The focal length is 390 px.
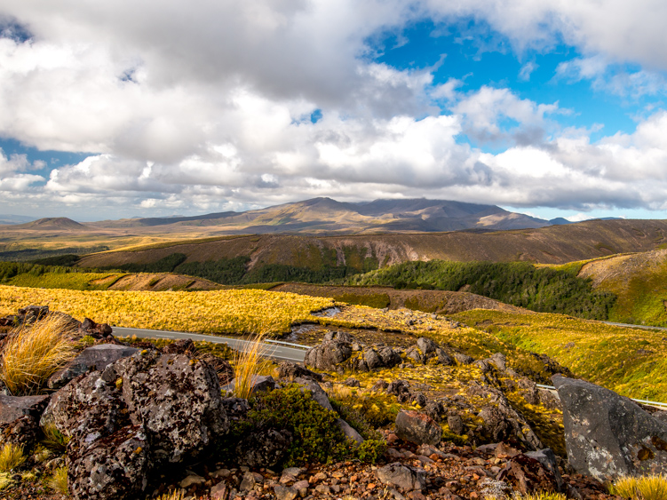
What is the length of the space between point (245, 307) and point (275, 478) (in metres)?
21.8

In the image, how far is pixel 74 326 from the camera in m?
12.3

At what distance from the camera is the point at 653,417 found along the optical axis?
7.54m

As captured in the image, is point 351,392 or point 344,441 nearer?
point 344,441

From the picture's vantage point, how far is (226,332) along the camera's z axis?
21.3 meters

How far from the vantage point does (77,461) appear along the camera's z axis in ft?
17.1

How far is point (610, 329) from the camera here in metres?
52.7

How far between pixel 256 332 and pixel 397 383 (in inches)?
491

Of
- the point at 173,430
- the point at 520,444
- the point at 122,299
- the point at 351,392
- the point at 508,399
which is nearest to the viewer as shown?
the point at 173,430

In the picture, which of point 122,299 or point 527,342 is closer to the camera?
point 122,299

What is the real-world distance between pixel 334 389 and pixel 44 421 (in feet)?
19.9

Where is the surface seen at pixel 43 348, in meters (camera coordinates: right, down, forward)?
(-5.94, 2.06, 8.24)

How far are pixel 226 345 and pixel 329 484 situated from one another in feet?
32.8

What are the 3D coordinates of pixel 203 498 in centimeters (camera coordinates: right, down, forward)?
(-178, 346, 543)

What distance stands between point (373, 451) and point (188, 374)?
336cm

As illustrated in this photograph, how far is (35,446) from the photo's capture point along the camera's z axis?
6466 mm

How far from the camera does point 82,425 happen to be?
18.8 ft

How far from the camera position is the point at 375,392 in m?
10.7

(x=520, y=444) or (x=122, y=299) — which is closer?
(x=520, y=444)

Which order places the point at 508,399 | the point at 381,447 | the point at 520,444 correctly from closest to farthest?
the point at 381,447, the point at 520,444, the point at 508,399

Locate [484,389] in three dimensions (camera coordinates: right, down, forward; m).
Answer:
(4.72, 4.37, 11.79)

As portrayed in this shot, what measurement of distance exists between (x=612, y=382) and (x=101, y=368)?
30.3 m

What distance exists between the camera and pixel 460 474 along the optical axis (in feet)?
21.6
